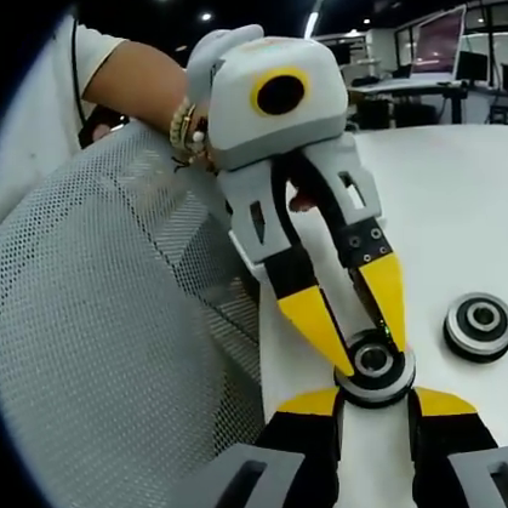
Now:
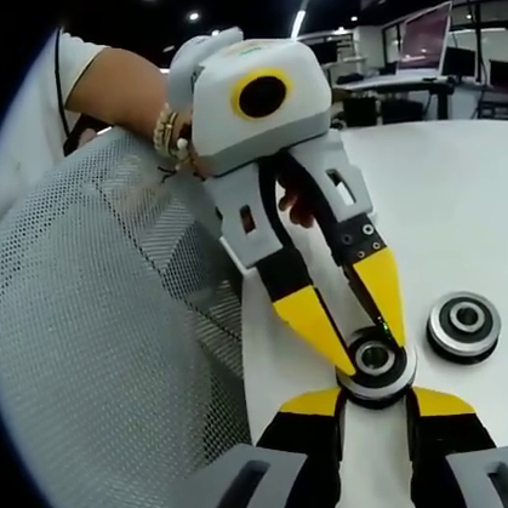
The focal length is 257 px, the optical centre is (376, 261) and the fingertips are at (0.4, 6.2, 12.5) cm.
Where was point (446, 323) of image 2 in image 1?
[463, 321]
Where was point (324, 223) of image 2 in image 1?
[333, 225]
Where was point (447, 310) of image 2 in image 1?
[465, 310]
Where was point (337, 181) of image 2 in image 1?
[348, 183]
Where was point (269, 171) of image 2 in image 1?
[282, 169]
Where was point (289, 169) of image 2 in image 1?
[301, 169]
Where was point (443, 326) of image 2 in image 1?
[460, 325]
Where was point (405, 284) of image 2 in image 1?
[411, 288]
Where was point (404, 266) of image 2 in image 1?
[409, 270]
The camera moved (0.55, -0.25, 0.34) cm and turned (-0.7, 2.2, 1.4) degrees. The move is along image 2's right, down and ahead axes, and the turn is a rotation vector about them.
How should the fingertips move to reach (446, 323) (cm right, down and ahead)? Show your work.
Match in image 1: (463, 321)
Lens distortion: small
Without the rotation = (463, 321) rotated by (0.7, -2.2, -1.4) degrees = (453, 315)
Shift in y = 315 - 323 = -8 px, too small to triangulate
Depth by eye: about 13.5 cm
Right of the camera: about 3.9 cm
Down from the camera: about 3.4 cm
From the fingertips = (right, down, depth) - fingertips = (3.9, 3.4, 13.5) - (0.4, 6.2, 12.5) = (3.5, -2.8, 1.0) cm
Between the fingers? no
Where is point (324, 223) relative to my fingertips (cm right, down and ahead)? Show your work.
Match in image 1: (333, 225)
Lens distortion: small
Without the rotation = (333, 225) rotated by (0.7, -2.2, -1.4) degrees = (322, 223)
Shift in x = 322 - 324 = -2 px, too small to triangulate
Depth by eye: about 13.2 cm
Right of the camera = (x - centre x) * depth / focal length = (324 - 376) * 13.2 / 257 = -2.7 cm
Down from the camera = (y - centre y) * depth / focal length = (223 - 261) * 13.2 / 257 = -2.0 cm
From the fingertips = (right, down, depth) - fingertips = (-2.7, -2.0, 13.2) - (0.4, 6.2, 12.5) = (-3.1, -8.2, 0.7) cm
Between the fingers? no
